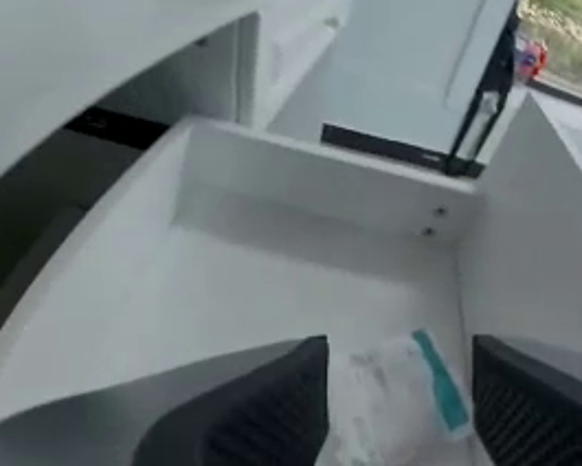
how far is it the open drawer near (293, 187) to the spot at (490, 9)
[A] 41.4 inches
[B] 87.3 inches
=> A
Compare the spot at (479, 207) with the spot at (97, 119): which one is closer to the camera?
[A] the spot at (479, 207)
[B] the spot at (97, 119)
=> A
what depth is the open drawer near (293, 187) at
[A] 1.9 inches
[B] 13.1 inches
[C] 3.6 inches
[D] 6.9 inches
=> B
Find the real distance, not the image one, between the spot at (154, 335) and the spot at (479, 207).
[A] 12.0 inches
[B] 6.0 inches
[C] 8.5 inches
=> A
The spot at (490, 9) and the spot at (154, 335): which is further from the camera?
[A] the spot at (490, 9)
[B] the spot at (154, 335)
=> A
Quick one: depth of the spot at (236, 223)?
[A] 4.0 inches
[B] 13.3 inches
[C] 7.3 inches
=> B
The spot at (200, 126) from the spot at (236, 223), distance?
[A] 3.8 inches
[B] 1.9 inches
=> A
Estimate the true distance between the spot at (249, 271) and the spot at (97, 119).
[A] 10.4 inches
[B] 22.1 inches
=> A
